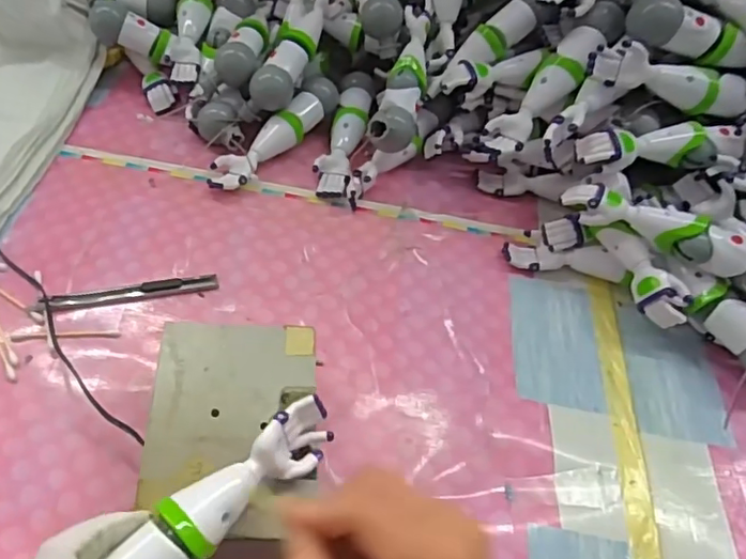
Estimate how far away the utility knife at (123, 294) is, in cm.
43.7
